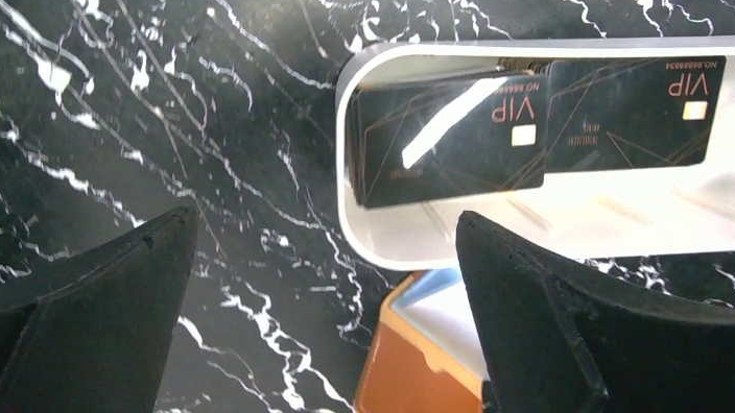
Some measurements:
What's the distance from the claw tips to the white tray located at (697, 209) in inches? around 9.6 inches
